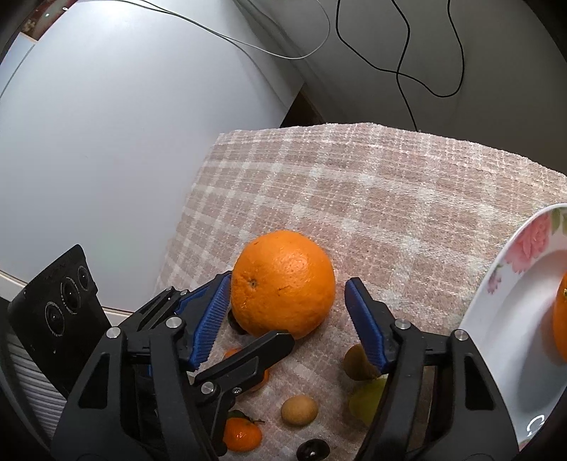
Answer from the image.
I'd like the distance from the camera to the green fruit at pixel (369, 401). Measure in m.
0.085 m

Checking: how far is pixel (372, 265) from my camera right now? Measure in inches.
5.4 in

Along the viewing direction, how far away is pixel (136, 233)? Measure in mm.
283 mm

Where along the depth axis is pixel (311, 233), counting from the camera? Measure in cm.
17.2 cm

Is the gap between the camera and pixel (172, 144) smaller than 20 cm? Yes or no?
No

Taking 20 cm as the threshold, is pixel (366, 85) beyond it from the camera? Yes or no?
Yes

